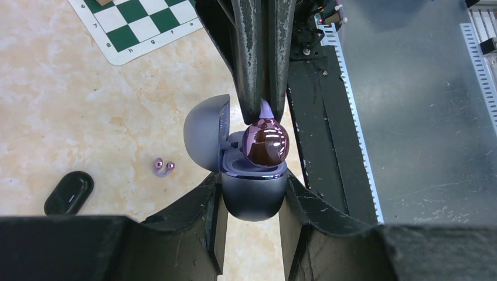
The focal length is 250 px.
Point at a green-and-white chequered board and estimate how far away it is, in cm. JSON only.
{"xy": [141, 23], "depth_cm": 41.1}
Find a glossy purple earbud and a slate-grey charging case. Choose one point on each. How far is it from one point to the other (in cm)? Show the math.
Glossy purple earbud: pixel (266, 143), depth ~ 9.1 cm
Slate-grey charging case: pixel (253, 196), depth ~ 9.6 cm
Gap in the image plane ~ 2.1 cm
Depth gap = 9.6 - 9.1 = 0.5 cm
Total distance = sqrt(gap in the image plane**2 + depth gap**2) = sqrt(2.1**2 + 0.5**2) = 2.2 cm
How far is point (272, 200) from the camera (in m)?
0.099
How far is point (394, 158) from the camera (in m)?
0.477
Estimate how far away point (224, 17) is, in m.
0.126
